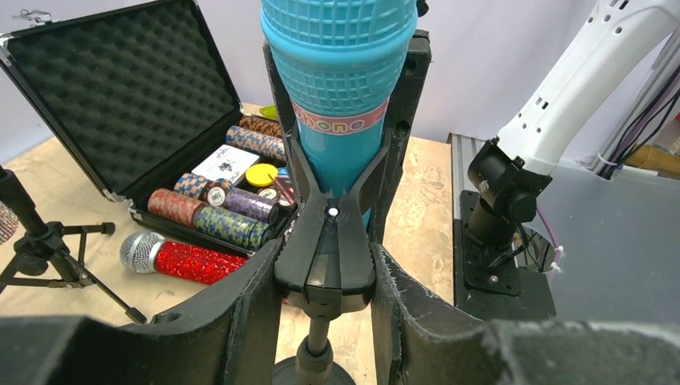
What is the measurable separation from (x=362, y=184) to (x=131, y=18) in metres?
0.50

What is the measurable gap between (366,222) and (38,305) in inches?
15.81

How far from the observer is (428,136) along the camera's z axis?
2.491 ft

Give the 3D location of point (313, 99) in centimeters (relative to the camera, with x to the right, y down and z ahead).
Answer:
(-1.0, -3.2, 11.5)

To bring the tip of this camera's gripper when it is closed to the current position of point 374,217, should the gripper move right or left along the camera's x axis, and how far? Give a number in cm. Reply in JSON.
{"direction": "right", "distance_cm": 2.4}

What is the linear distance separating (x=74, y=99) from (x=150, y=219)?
0.546 ft

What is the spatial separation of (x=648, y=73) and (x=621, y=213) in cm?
23.9

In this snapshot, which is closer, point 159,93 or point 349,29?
point 349,29

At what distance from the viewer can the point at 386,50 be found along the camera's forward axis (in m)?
0.10

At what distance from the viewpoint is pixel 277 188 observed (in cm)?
52.8

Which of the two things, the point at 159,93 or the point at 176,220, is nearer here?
the point at 176,220

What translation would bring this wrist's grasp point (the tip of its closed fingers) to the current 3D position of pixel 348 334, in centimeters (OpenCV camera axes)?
(1.1, 13.0, 23.3)

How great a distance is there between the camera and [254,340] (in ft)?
0.30

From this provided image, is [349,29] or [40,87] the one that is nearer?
[349,29]

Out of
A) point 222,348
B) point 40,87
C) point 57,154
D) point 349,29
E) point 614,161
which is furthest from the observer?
point 614,161

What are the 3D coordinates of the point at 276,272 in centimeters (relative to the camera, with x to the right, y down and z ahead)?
(-2.4, 2.7, 12.0)

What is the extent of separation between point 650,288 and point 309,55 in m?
0.59

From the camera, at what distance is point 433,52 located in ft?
2.13

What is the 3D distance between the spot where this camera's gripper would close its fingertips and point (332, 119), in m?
0.06

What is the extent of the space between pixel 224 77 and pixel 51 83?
28.0 cm

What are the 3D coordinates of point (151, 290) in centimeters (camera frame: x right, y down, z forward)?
(-22.5, 11.1, 39.7)

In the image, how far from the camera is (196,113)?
574 mm

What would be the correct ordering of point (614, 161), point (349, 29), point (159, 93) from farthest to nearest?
point (614, 161), point (159, 93), point (349, 29)

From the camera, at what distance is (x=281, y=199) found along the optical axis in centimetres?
51.3

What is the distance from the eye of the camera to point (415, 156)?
670mm

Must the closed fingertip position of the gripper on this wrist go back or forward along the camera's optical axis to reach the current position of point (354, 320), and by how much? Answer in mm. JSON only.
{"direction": "forward", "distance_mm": 247}

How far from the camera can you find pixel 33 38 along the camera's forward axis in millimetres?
367
